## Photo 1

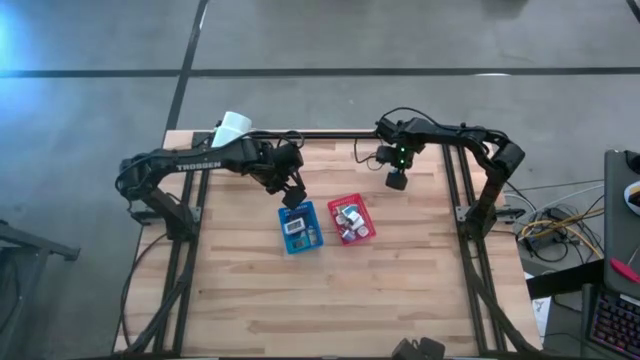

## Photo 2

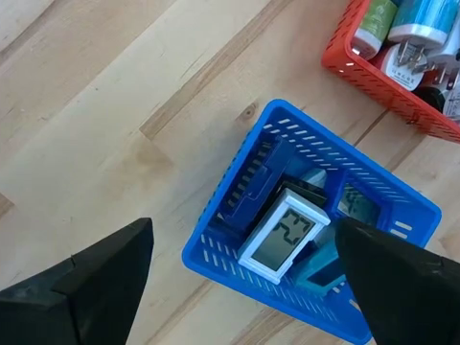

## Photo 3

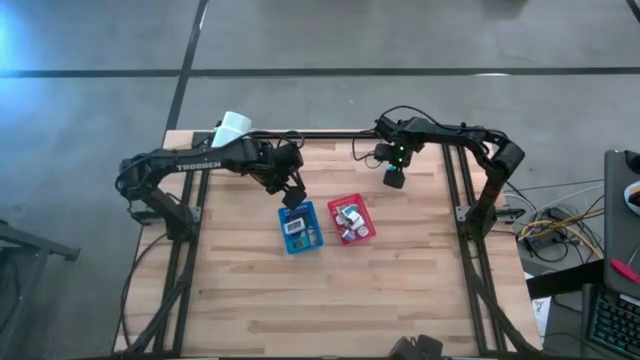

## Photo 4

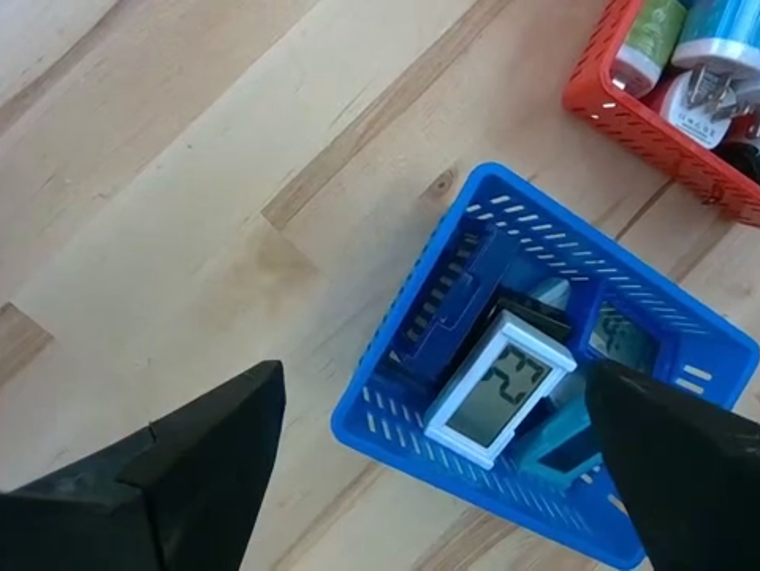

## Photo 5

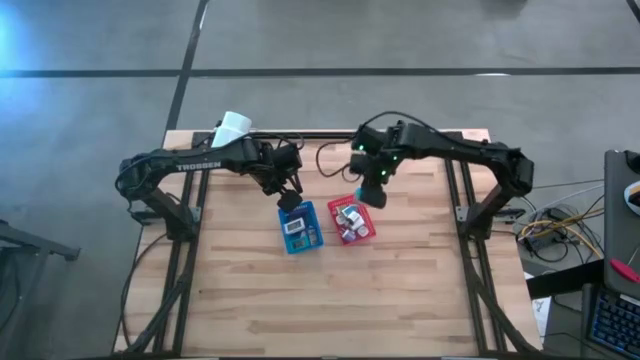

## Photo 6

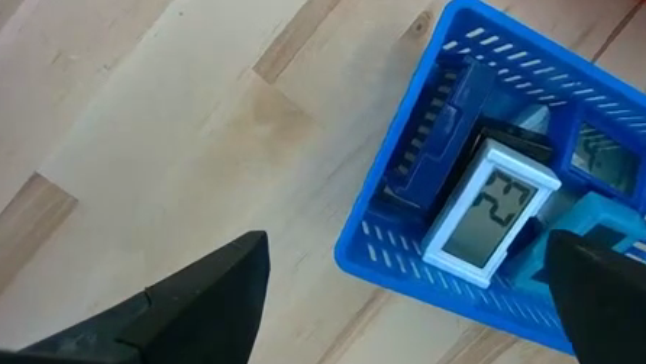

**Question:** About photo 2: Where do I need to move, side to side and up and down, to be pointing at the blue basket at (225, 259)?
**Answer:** left: 0.2 inches, down: 2.9 inches

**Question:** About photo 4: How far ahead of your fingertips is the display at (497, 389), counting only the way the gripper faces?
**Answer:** about 3.6 inches

